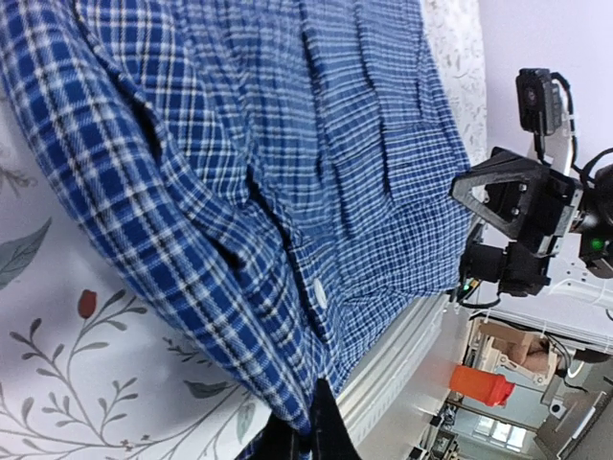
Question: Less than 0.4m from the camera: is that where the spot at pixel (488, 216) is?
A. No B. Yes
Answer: B

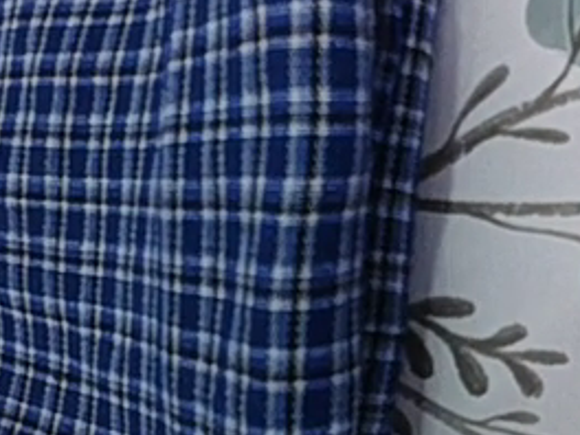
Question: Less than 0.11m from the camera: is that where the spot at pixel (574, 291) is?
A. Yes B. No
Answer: A

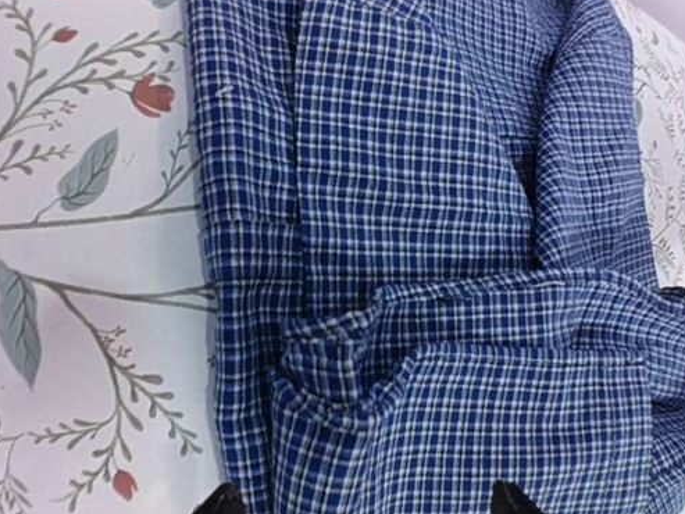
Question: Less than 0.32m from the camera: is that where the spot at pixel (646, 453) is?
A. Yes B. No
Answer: A

